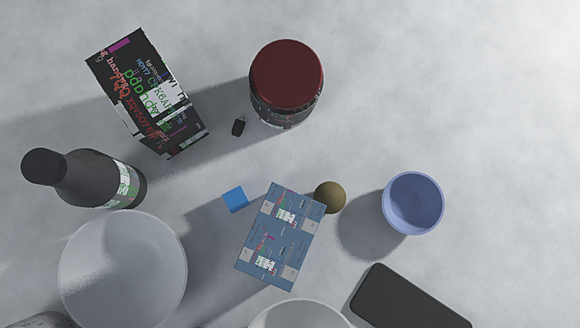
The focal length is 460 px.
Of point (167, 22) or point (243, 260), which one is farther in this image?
point (167, 22)

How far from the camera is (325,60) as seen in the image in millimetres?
642

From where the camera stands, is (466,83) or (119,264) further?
(466,83)

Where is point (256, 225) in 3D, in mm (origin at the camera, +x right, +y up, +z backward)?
(-34, -61, -461)

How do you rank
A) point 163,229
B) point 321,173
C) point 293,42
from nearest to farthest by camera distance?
point 293,42 → point 163,229 → point 321,173

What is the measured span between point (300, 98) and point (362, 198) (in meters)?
0.178

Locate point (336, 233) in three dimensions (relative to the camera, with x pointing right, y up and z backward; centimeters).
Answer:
(6.2, -9.2, -61.2)

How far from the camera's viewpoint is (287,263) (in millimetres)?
458

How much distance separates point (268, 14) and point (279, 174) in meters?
0.226

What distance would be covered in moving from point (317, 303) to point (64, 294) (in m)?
0.300

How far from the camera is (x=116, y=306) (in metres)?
0.575

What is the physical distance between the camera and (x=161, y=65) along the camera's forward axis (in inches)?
18.13

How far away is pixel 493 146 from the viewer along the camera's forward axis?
0.640m

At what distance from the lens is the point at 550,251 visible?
0.626m

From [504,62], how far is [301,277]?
1.367ft

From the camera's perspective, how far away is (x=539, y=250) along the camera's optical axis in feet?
2.050

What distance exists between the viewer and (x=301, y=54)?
52.8 cm
